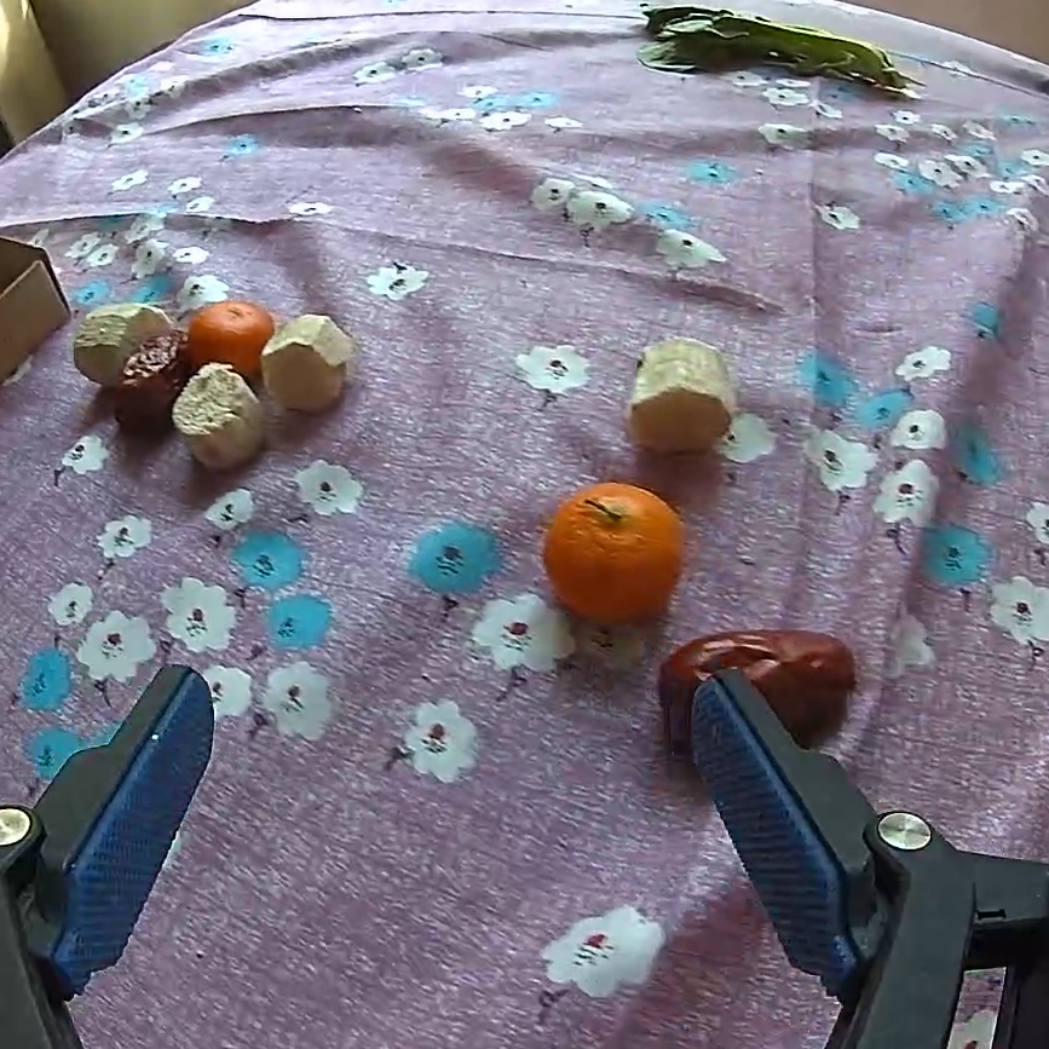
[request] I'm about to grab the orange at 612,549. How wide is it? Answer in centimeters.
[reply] 3.6 cm
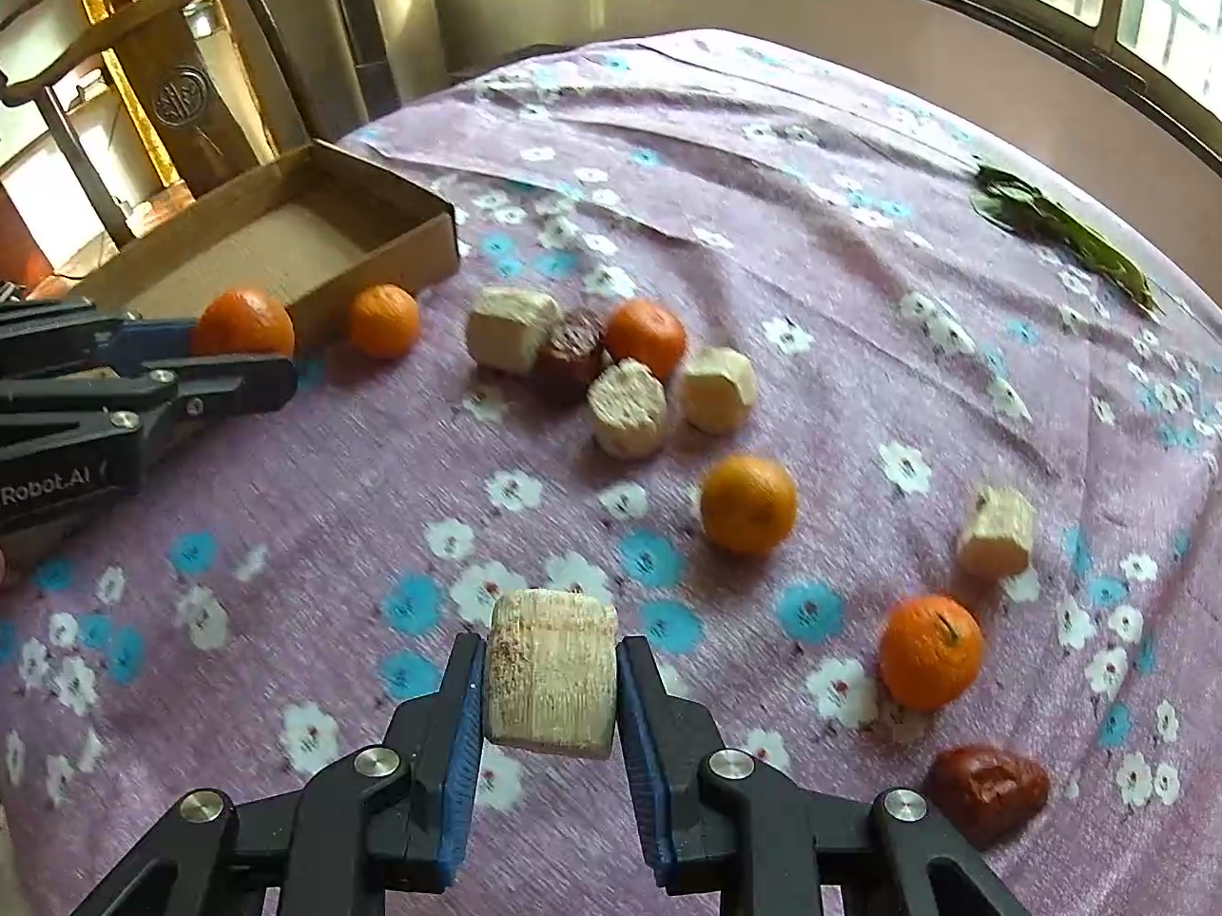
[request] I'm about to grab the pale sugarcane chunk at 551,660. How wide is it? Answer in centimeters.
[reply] 2.4 cm
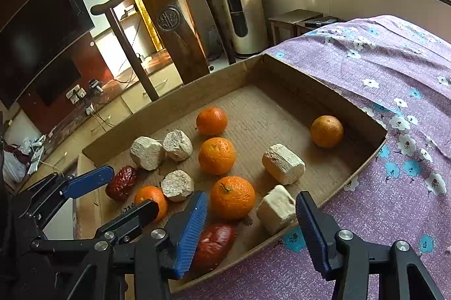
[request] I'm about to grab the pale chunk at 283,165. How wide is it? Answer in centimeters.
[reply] 3.7 cm
